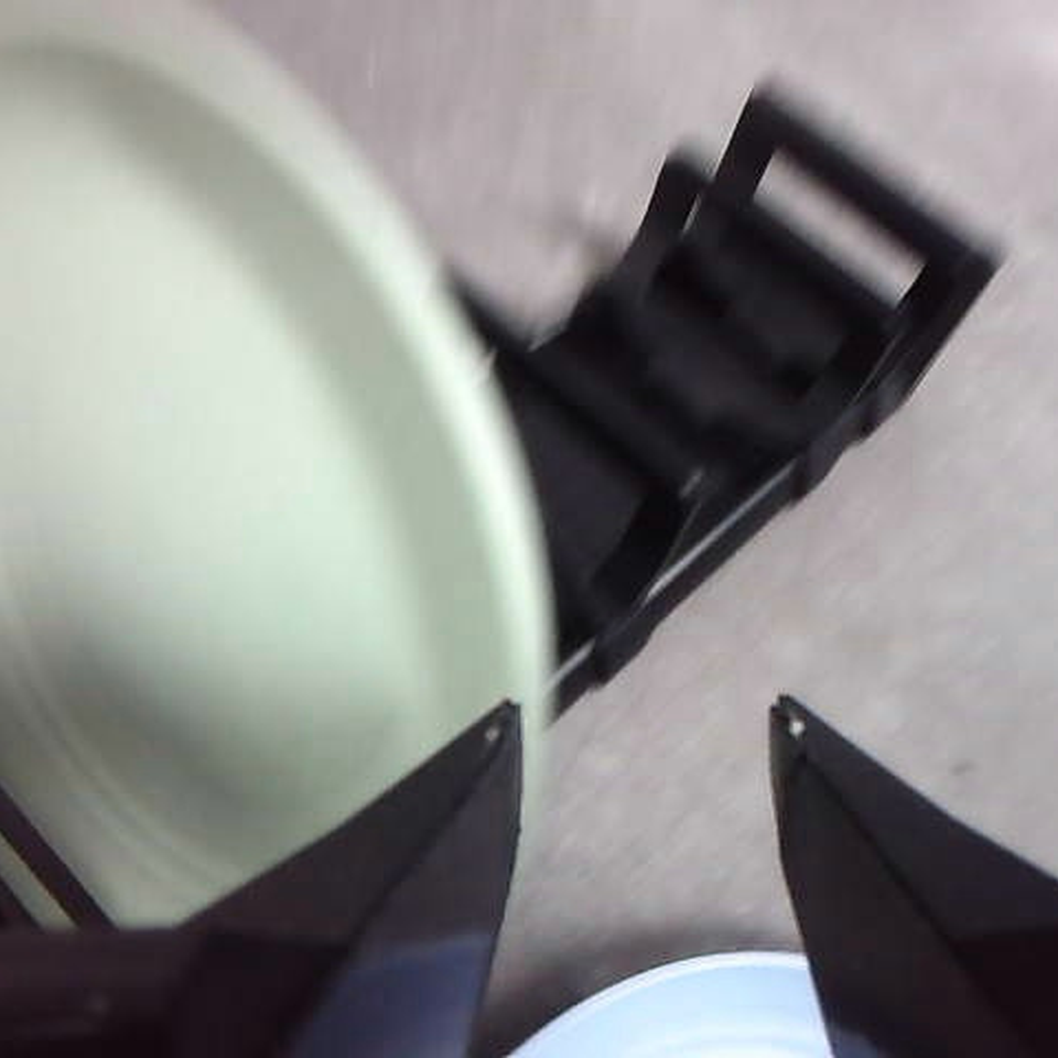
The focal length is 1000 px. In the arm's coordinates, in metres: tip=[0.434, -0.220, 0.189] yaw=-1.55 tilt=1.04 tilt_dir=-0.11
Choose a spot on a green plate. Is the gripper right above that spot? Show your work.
Green plate: at (192, 488)
Spot straight below the gripper: (517, 1031)
Offset right in the image: about -0.083 m
Offset up in the image: about 0.075 m
Image right, in the arm's axes = (cos(yaw), sin(yaw)) = (cos(-1.55), sin(-1.55)) = (0.021, -1.000)
Image up, in the arm's axes = (-sin(yaw), cos(yaw)) = (1.000, 0.021)
Move = offset right * image right + offset up * image up = -0.083 * (0.021, -1.000) + 0.075 * (1.000, 0.021) = (0.073, 0.085) m
Target = tip + move = (0.434, -0.220) + (0.073, 0.085) = (0.507, -0.135) m
Distance to move = sqrt(0.073^2 + 0.085^2) = 0.112 m
Lined up (within 0.02 m)? 0.112 >= 0.02, so no
